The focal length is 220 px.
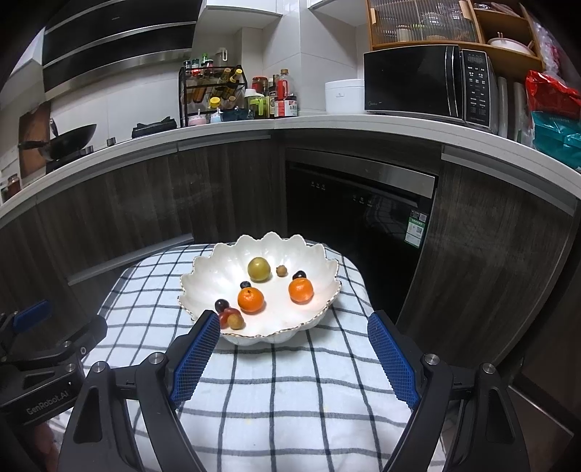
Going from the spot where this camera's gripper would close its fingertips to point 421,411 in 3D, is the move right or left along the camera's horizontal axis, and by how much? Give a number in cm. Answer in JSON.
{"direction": "right", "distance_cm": 3.9}

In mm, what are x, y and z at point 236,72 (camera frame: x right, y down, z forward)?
(-285, -902, 843)

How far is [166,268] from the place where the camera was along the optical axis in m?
0.511

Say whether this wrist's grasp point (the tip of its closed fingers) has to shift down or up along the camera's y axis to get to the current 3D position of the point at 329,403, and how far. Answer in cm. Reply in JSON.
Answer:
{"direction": "down", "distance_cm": 16.2}

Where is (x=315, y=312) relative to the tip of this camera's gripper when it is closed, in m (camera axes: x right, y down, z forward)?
(0.037, 0.067, 0.235)

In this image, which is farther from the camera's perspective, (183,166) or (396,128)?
(183,166)

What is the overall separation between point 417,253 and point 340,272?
0.205 metres

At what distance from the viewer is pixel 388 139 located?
1.474 feet

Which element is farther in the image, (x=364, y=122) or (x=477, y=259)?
(x=364, y=122)

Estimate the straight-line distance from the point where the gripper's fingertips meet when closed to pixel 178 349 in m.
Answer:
0.071

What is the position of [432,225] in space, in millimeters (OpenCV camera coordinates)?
(312, -55, 430)

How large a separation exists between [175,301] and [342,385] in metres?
0.359

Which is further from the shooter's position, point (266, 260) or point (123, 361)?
point (266, 260)

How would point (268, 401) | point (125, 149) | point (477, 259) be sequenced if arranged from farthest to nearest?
point (125, 149) > point (477, 259) > point (268, 401)

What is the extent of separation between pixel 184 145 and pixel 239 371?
70.7cm

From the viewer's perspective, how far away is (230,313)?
35.5cm

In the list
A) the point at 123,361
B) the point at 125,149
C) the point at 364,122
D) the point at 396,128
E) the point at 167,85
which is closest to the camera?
the point at 123,361

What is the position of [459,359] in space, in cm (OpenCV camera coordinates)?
(44.7, 29.4, 42.0)

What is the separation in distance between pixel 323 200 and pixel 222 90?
853mm

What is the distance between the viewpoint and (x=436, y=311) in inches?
18.60

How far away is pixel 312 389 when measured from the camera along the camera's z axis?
0.852 ft

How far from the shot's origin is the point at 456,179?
1.122 feet

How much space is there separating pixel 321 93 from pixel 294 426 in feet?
3.900

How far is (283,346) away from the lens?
0.329m

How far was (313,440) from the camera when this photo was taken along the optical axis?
193 millimetres

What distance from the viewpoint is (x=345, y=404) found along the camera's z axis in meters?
0.233

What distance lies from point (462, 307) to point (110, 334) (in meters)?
0.765
